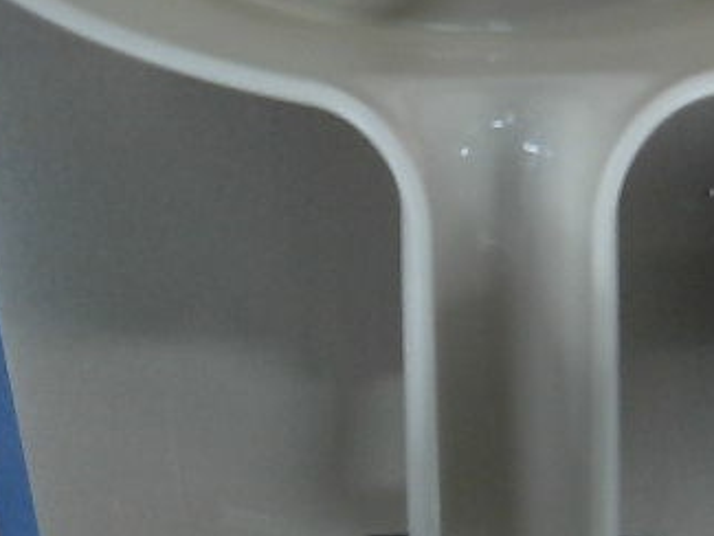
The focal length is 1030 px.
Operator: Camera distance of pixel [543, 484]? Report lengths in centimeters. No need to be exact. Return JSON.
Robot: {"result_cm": 15}
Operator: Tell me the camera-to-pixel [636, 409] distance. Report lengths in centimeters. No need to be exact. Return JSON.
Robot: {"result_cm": 22}
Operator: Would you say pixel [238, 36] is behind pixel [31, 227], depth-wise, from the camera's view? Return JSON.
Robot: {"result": false}
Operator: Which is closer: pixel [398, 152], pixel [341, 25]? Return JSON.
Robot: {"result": "pixel [398, 152]"}
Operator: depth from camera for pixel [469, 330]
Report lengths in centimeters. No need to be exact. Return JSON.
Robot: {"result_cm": 15}
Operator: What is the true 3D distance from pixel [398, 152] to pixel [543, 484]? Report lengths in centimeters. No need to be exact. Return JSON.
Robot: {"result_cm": 5}
